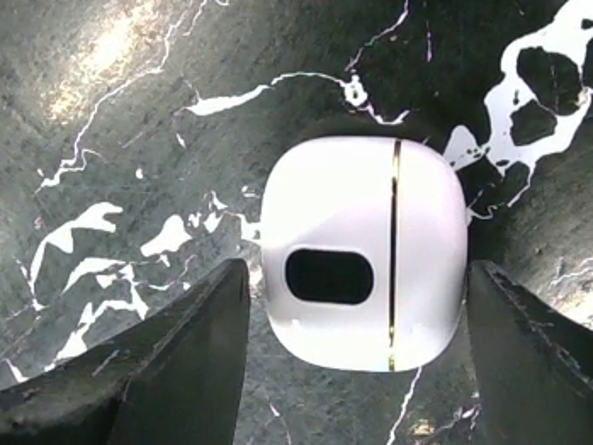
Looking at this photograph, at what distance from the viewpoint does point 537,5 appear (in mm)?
136

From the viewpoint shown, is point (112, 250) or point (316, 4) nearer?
point (316, 4)

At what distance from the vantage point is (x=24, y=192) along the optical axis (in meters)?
0.175

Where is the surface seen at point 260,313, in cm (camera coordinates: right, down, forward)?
(-0.9, 2.3, 17.4)

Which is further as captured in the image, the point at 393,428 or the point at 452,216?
the point at 393,428

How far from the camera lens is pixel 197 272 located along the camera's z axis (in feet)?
0.569

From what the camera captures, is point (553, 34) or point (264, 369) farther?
point (264, 369)

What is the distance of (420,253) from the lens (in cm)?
13.5

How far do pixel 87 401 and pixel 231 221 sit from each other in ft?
0.303

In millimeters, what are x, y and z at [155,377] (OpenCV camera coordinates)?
(-18, 20, 88)

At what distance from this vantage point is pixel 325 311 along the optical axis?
143 mm

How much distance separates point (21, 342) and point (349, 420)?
9.2 centimetres

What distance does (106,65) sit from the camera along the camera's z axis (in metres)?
0.159

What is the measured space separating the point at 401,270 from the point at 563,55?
59 mm

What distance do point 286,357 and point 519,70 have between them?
0.093m

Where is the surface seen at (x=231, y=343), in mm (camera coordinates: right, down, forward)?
(-12, 24, 134)

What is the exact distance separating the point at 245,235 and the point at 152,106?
0.125ft

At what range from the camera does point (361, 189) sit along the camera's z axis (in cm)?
13.5

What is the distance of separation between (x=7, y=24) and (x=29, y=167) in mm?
35

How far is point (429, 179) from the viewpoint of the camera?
0.134m

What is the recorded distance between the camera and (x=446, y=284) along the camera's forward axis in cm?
13.8
